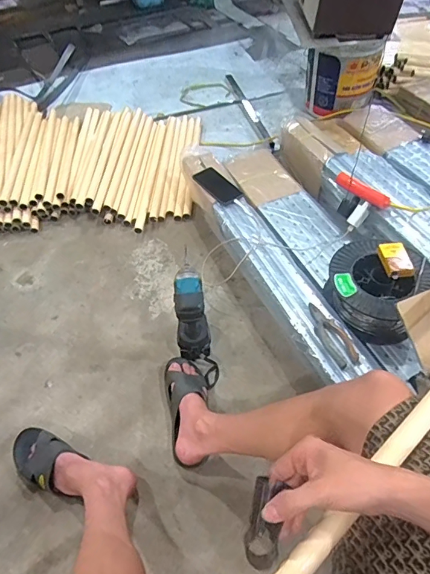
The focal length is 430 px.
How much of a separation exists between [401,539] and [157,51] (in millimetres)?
2345

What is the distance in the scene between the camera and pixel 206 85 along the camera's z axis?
6.058 feet

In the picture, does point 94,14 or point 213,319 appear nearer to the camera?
point 213,319

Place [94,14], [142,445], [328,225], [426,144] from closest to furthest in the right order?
[142,445] → [328,225] → [426,144] → [94,14]

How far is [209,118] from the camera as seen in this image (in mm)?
1734

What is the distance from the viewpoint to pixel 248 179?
4.479ft

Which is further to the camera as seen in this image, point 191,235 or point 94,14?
point 94,14

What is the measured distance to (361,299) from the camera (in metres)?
0.95

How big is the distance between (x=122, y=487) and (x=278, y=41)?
7.310ft

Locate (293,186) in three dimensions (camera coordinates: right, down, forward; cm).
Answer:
(24.4, -31.1, 133.9)

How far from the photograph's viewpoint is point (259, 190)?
1346mm

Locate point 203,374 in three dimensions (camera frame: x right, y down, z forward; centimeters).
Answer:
(-2.8, 21.0, 103.6)

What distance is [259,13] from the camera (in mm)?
2301

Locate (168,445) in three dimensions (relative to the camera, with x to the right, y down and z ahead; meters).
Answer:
(-0.101, 0.344, 0.943)

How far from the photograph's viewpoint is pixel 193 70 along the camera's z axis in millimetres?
1934

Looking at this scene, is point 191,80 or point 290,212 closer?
point 290,212

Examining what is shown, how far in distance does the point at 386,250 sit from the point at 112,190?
0.85m

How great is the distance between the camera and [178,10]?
2.30 meters

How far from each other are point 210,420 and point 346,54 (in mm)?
1281

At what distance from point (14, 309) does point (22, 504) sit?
0.52m

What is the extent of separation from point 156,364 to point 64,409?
235mm

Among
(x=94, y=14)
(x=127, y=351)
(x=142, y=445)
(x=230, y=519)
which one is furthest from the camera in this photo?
(x=94, y=14)

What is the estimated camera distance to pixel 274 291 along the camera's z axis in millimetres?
1014
